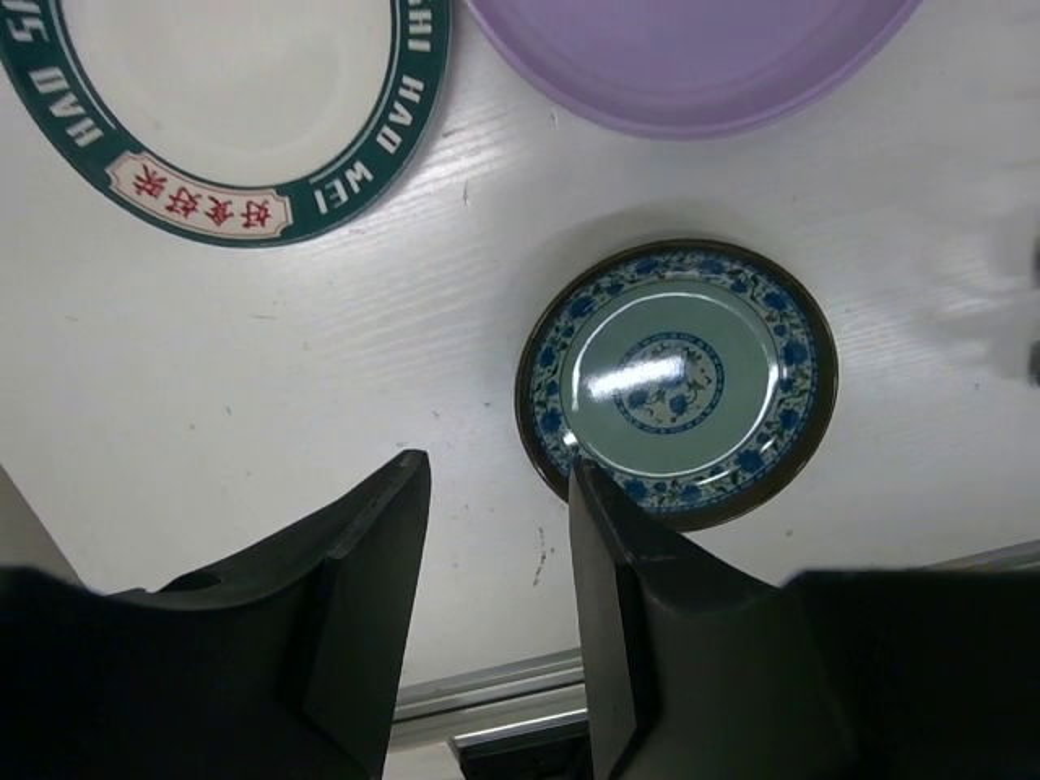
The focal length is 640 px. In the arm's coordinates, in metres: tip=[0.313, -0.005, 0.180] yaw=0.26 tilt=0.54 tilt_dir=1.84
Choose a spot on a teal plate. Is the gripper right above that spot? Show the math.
Teal plate: at (678, 382)
Spot straight below the gripper: (513, 313)
Gap right in the picture ≈ 0.081 m
Gap up in the picture ≈ -0.032 m
Picture right, in the arm's axes = (cos(yaw), sin(yaw)) = (cos(0.26), sin(0.26)) = (0.966, 0.257)
Picture up, in the arm's axes = (-sin(yaw), cos(yaw)) = (-0.257, 0.966)
Move = gap right × picture right + gap up × picture up = 0.081 × (0.966, 0.257) + (-0.032) × (-0.257, 0.966) = (0.086, -0.010) m
Target = tip + move = (0.313, -0.005) + (0.086, -0.010) = (0.399, -0.015) m
Length of the move = √(0.086² + (-0.010)²) = 0.087 m
Lined up (within 0.02 m)? 0.087 ≥ 0.02, so no
